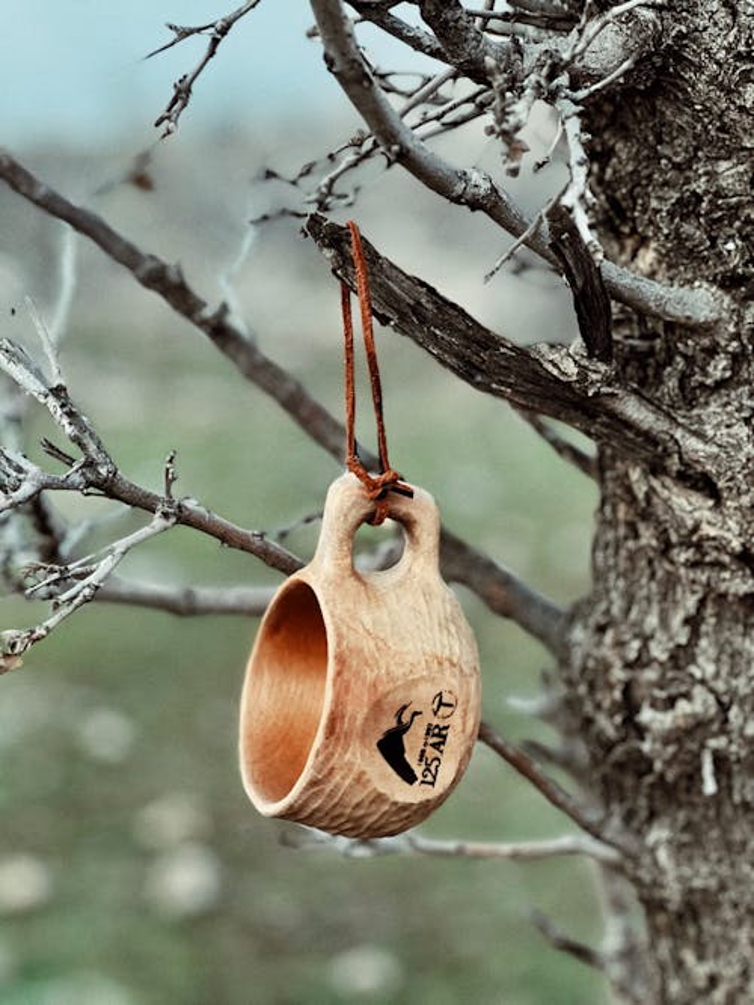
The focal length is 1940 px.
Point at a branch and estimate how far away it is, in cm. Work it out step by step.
Position in the image: (517, 363)
Opposite edges: (306, 231), (708, 469)
Apparent span = √((708 - 306)² + (469 - 231)²) = 467 px
True span ≈ 14.6 cm
Distance from the camera = focal length × true span / apparent span = 1940 × 14.6 / 467 = 60.7 cm
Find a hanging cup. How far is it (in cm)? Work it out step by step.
Position in the image: (361, 681)
Opposite edges: (337, 832), (388, 494)
Apparent span = √((388 - 337)² + (832 - 494)²) = 342 px
True span ≈ 10.7 cm
Distance from the camera = focal length × true span / apparent span = 1940 × 10.7 / 342 = 60.7 cm
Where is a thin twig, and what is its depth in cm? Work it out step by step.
Position in the image: (456, 847)
Opposite edges: (287, 841), (619, 856)
Apparent span = √((619 - 287)² + (856 - 841)²) = 332 px
True span ≈ 13.0 cm
Distance from the camera = focal length × true span / apparent span = 1940 × 13.0 / 332 = 76.0 cm
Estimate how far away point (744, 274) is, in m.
0.633
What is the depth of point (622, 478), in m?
0.689
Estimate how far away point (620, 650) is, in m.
0.717
